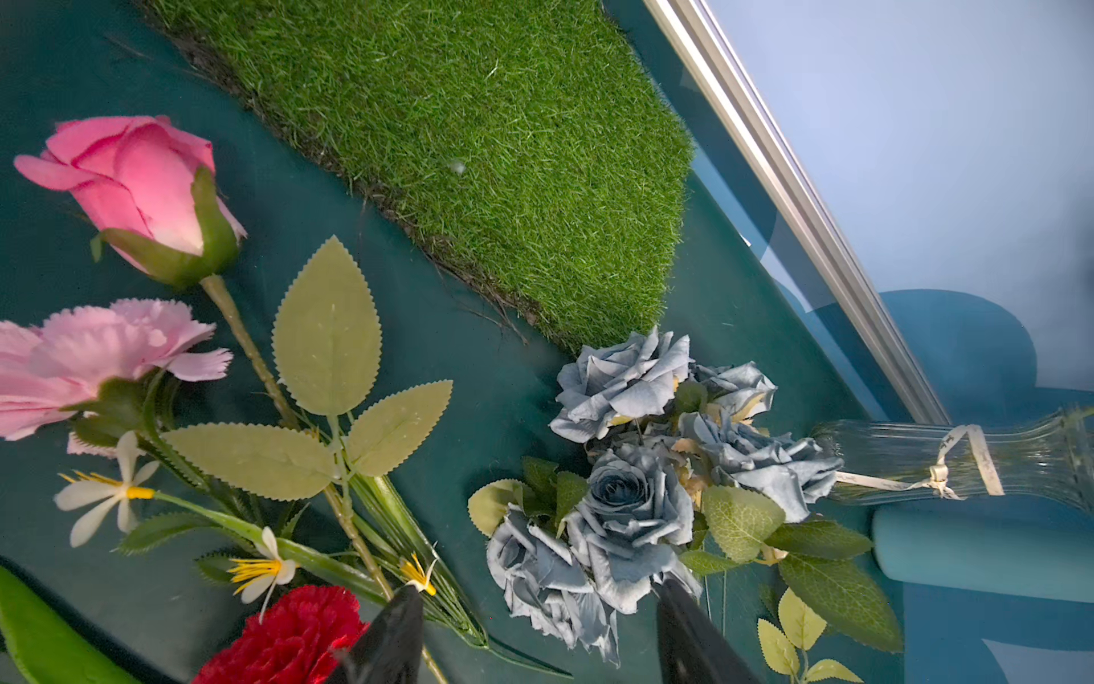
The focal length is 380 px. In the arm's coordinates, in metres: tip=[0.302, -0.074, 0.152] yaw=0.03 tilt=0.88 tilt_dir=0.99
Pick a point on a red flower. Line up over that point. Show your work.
Red flower: pixel (289, 639)
Where the gripper would land: (405, 522)
Error right in the picture ≈ -0.046 m
Error up in the picture ≈ -0.033 m
Picture right, in the arm's axes = (cos(yaw), sin(yaw)) = (cos(0.03), sin(0.03)) = (1.000, 0.030)
Picture up, in the arm's axes = (-sin(yaw), cos(yaw)) = (-0.030, 1.000)
Move = error right * picture right + error up * picture up = -0.046 * (1.000, 0.030) + (-0.033) * (-0.030, 1.000) = (-0.045, -0.034) m
Goal = tip + move = (0.302, -0.074) + (-0.045, -0.034) = (0.257, -0.108) m
Length of the move = sqrt((-0.045)^2 + (-0.034)^2) = 0.056 m
Lined up before the move (within 0.02 m)? 0.056 >= 0.02, so no
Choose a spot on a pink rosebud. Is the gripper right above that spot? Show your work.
Pink rosebud: pixel (135, 183)
Where the gripper would land: (405, 522)
Error right in the picture ≈ -0.108 m
Error up in the picture ≈ 0.117 m
Picture right, in the arm's axes = (cos(yaw), sin(yaw)) = (cos(0.03), sin(0.03)) = (1.000, 0.030)
Picture up, in the arm's axes = (-sin(yaw), cos(yaw)) = (-0.030, 1.000)
Move = error right * picture right + error up * picture up = -0.108 * (1.000, 0.030) + 0.117 * (-0.030, 1.000) = (-0.112, 0.114) m
Goal = tip + move = (0.302, -0.074) + (-0.112, 0.114) = (0.190, 0.040) m
Length of the move = sqrt((-0.112)^2 + 0.114^2) = 0.160 m
Lined up (within 0.02 m)? 0.160 >= 0.02, so no
